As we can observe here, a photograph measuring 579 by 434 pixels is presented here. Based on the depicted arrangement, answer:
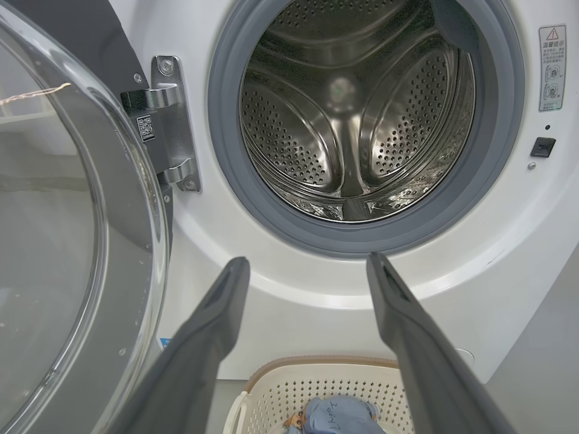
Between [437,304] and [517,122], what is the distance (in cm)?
24.9

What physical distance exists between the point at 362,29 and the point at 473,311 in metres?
0.453

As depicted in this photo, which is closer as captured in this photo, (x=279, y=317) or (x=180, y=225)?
(x=180, y=225)

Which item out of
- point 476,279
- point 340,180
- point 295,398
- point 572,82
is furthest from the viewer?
point 340,180

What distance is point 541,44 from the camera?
0.243m

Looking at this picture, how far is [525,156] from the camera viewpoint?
0.982 ft

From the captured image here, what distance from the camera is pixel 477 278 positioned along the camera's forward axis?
0.372 meters

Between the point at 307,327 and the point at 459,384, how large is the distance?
1.301ft

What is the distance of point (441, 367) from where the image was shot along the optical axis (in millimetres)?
66

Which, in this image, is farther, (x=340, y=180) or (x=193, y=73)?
(x=340, y=180)

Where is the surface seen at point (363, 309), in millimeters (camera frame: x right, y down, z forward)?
(103, 130, 413)

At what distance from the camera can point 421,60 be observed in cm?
48.7

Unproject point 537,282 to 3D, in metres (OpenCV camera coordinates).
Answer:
(0.328, 0.088, 0.367)

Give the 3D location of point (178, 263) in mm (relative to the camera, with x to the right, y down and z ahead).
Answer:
(-133, 57, 377)

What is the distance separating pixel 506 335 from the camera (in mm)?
427

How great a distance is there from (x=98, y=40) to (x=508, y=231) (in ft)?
1.437

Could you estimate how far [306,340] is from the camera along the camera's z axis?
45.2 centimetres

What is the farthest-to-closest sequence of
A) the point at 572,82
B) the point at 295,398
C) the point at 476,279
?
1. the point at 295,398
2. the point at 476,279
3. the point at 572,82

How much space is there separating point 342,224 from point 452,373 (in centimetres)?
33.2

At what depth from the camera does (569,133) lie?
0.278m

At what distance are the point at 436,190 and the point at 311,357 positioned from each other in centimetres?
29.7

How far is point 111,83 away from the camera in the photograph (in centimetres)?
21.7

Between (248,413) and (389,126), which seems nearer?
(248,413)
